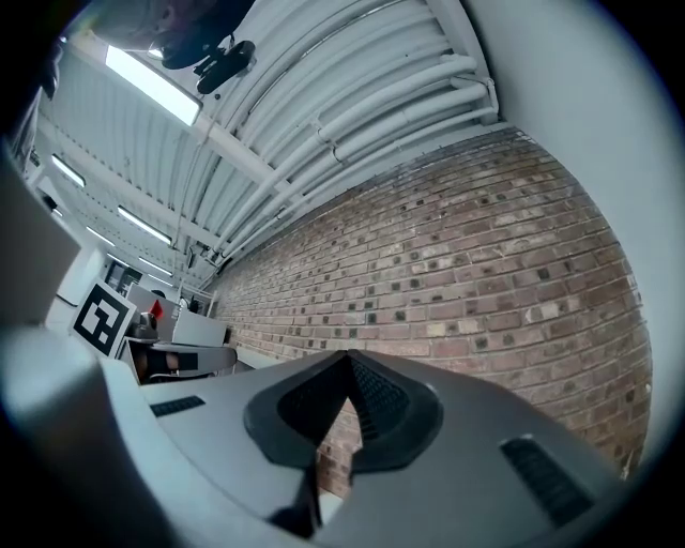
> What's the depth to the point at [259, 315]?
Approximately 1.189m.
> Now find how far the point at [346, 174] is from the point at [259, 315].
Approximately 1.244m.
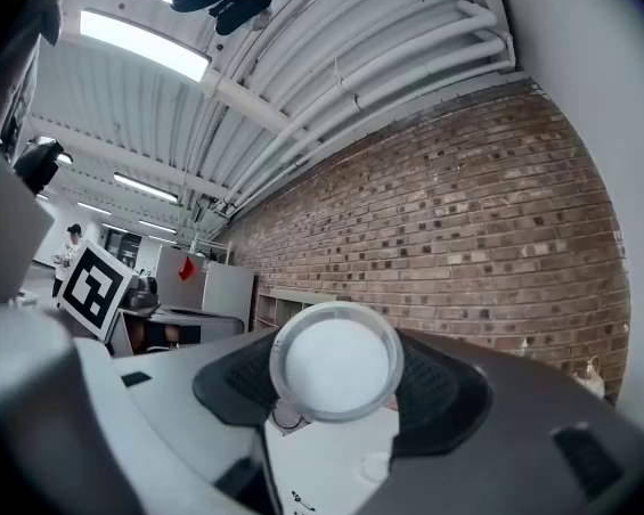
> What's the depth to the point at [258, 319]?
Approximately 1.393m.
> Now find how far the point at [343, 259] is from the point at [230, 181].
Approximately 2.536m.
